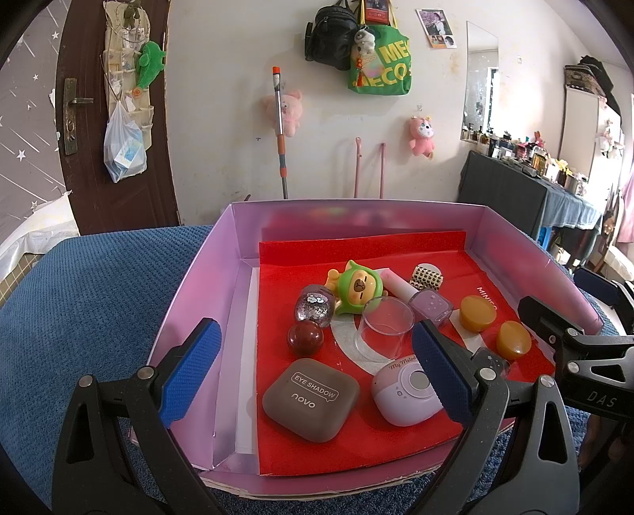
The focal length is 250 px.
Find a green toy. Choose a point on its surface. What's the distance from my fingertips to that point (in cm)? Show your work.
Where the fingertips would meet: pixel (314, 316), depth ≈ 13.1 cm
Green toy: pixel (359, 283), depth ≈ 18.9 cm
Forward = object depth − fingertip depth = 18.9 − 13.1 = 5.8 cm
Right of the fingertips ≈ 3.6 cm
Down from the fingertips ≈ -1.1 cm
Total distance = √(forward² + right² + down²) = √(5.8² + 3.6² + (-1.1)²) = 6.9 cm
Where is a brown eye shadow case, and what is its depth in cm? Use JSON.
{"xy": [313, 397], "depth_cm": 12.1}
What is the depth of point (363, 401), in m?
0.14
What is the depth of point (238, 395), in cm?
13.8
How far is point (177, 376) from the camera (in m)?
0.07
